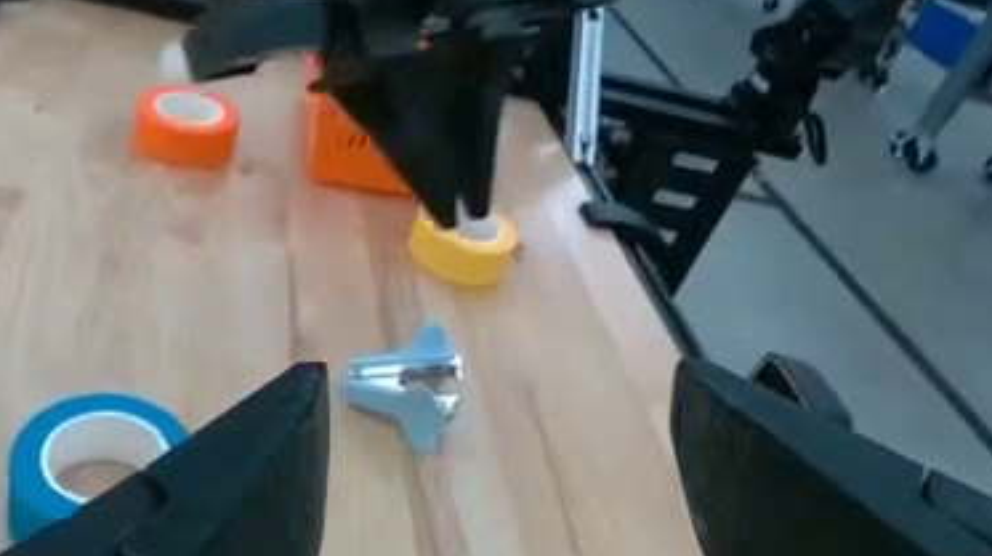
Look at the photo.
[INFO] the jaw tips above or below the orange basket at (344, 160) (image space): below
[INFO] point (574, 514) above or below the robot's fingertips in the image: below
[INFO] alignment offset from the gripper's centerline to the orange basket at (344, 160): left by 6 centimeters, down by 8 centimeters
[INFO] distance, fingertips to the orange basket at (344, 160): 43 centimeters
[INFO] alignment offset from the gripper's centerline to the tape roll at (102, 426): left by 12 centimeters, down by 11 centimeters
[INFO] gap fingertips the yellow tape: 37 centimeters
